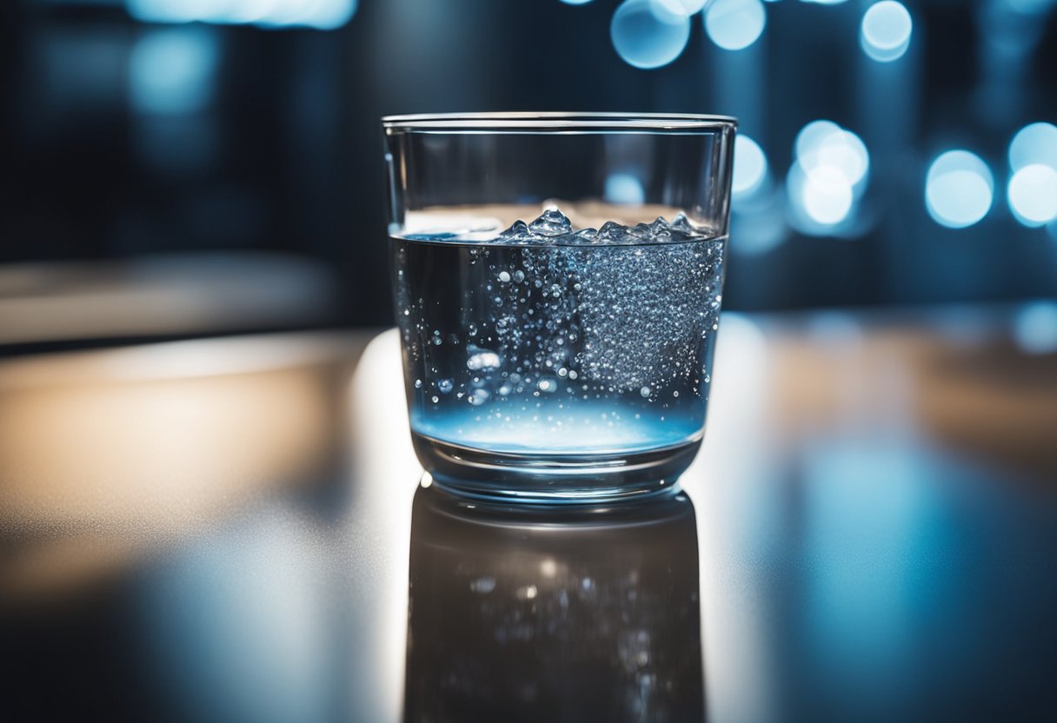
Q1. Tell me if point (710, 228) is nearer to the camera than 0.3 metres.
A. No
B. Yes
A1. A

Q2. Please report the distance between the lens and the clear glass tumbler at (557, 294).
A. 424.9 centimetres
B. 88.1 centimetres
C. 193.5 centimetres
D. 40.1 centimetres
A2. D

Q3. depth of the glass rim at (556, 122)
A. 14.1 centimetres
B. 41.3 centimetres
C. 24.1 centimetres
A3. B

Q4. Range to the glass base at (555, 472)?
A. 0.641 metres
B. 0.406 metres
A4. B

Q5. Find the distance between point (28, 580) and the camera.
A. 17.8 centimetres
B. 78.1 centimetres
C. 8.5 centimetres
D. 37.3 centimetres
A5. D

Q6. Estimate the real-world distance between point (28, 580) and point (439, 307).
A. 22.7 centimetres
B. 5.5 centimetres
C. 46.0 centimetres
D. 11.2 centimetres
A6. D

